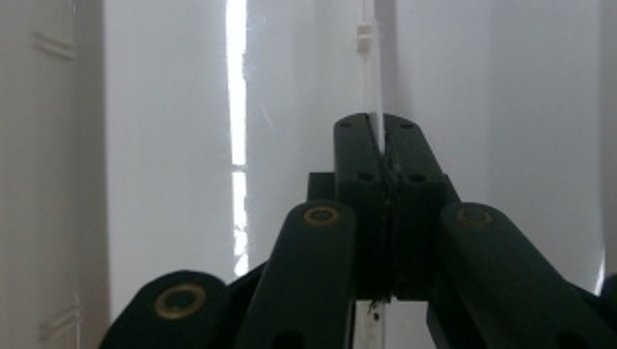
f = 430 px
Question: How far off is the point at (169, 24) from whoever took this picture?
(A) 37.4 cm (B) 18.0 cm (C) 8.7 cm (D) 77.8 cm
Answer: (B)

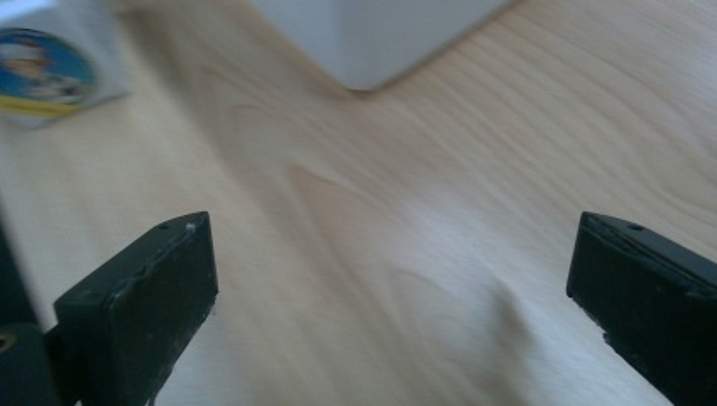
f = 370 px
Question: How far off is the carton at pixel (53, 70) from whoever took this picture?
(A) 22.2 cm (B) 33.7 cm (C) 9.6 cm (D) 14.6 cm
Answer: (D)

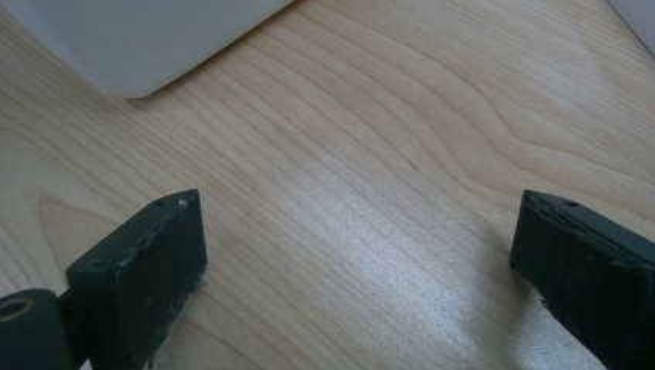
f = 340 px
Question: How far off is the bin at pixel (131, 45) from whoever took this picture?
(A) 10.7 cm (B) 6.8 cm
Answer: (A)

